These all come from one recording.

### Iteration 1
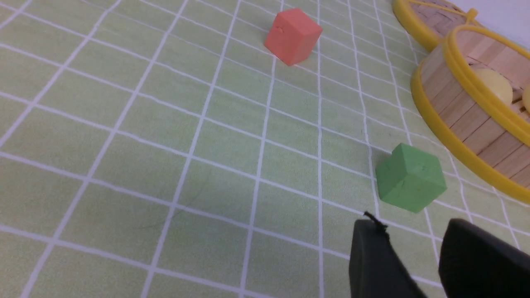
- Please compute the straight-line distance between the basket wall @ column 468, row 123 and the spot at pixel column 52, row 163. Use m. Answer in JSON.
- {"value_m": 0.352}
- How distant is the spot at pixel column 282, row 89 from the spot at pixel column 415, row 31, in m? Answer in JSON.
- {"value_m": 0.315}
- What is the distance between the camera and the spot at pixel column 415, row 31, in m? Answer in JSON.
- {"value_m": 0.548}

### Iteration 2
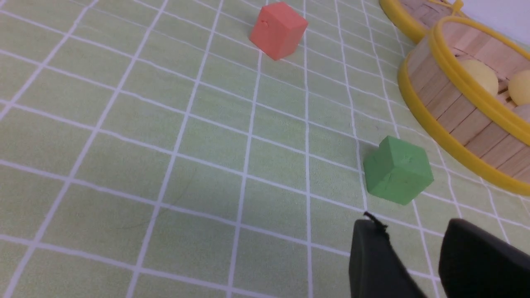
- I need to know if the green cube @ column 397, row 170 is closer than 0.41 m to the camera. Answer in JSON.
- {"value": true}
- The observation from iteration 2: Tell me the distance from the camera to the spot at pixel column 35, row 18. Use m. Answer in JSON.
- {"value_m": 0.270}
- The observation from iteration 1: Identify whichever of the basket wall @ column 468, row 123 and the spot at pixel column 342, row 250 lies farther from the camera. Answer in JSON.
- {"value": "basket wall @ column 468, row 123"}
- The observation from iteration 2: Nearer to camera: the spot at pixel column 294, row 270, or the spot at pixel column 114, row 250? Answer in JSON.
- {"value": "spot at pixel column 114, row 250"}
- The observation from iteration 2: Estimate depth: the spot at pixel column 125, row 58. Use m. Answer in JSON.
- {"value_m": 0.281}
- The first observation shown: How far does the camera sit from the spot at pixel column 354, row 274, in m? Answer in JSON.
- {"value_m": 0.109}
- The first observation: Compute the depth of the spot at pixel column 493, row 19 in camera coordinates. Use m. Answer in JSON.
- {"value_m": 0.755}
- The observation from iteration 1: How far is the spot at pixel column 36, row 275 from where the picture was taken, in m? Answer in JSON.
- {"value_m": 0.168}
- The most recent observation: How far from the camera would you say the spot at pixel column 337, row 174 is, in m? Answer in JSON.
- {"value_m": 0.294}
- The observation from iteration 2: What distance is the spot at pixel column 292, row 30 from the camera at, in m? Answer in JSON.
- {"value_m": 0.342}
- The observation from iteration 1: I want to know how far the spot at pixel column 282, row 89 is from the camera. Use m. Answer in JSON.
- {"value_m": 0.339}
